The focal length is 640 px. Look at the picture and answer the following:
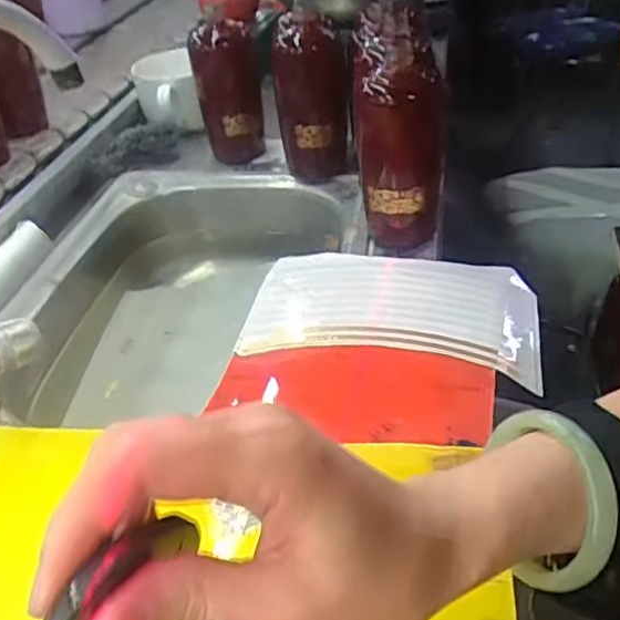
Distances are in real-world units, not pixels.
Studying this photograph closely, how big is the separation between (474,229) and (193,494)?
1.063 metres

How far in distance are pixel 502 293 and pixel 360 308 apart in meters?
0.142

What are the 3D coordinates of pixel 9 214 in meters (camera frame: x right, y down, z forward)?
(-0.340, -0.108, 0.735)

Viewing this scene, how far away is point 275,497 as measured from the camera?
0.181 meters

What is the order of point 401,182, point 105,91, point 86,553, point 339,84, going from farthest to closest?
point 105,91
point 339,84
point 401,182
point 86,553

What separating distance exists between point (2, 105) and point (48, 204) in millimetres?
192

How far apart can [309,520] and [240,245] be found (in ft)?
2.279

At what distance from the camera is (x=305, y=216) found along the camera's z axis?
81.4 cm

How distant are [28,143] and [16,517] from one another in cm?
63.6

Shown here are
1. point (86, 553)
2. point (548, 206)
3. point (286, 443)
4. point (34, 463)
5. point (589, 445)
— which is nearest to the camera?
point (86, 553)

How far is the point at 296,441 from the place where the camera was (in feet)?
0.623

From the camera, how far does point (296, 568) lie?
188mm

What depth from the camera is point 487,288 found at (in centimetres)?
63.3

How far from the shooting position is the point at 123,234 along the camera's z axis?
30.97 inches

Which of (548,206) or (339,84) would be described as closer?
(339,84)

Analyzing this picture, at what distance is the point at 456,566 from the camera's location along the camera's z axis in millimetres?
214

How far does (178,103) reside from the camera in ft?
3.072

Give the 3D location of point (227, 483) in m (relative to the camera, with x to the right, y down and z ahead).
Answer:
(-0.023, 0.048, 0.178)

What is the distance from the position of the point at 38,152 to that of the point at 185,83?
21.9 centimetres

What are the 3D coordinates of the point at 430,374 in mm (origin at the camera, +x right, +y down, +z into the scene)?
(96, 52, 506)

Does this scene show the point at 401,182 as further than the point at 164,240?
No

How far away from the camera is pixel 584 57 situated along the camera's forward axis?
227.1 cm
